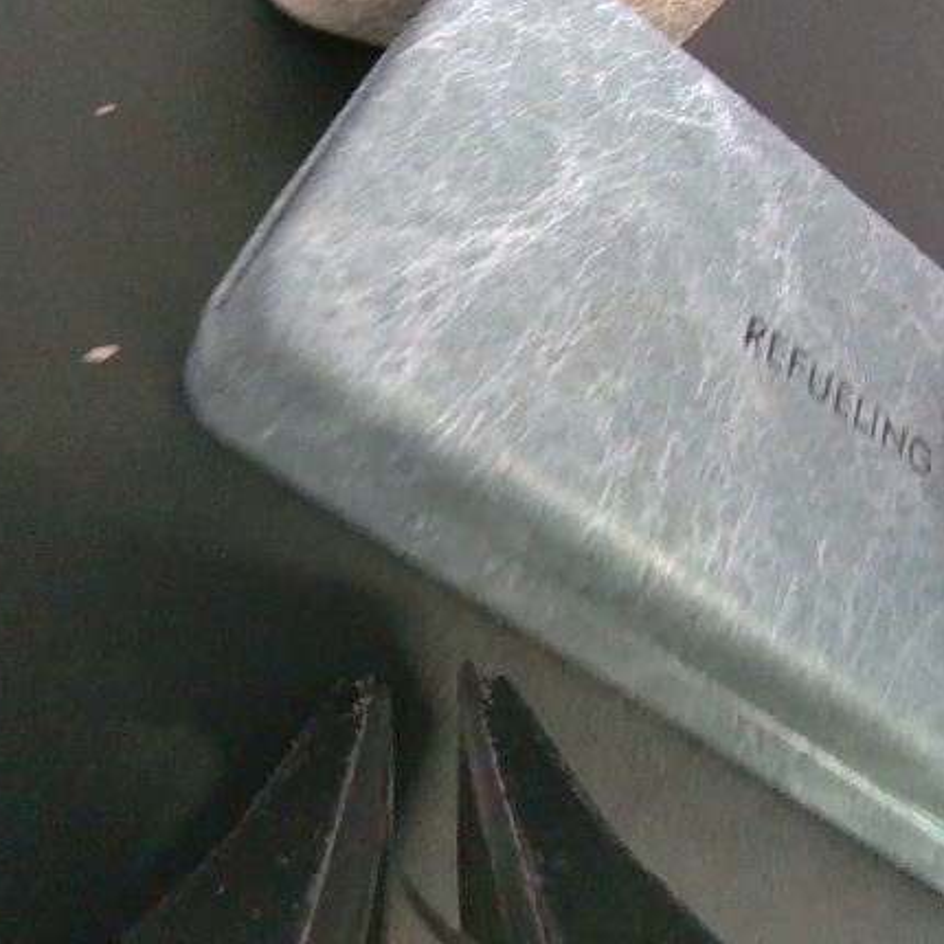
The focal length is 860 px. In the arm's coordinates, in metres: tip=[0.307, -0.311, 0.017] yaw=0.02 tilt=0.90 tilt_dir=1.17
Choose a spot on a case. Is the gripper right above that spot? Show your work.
Case: at (556, 323)
Spot straight below the gripper: (403, 721)
Offset right in the picture ≈ 0.000 m
Offset up in the picture ≈ 0.036 m
Picture right, in the arm's axes = (cos(yaw), sin(yaw)) = (cos(0.02), sin(0.02)) = (1.000, 0.020)
Picture up, in the arm's axes = (-sin(yaw), cos(yaw)) = (-0.020, 1.000)
Move = offset right × picture right + offset up × picture up = 0.000 × (1.000, 0.020) + 0.036 × (-0.020, 1.000) = (-0.001, 0.036) m
New position = tip + move = (0.307, -0.311) + (-0.001, 0.036) = (0.306, -0.275) m
Distance to move = √((-0.001)² + 0.036²) = 0.036 m
Lined up (within 0.02 m)? 0.036 ≥ 0.02, so no
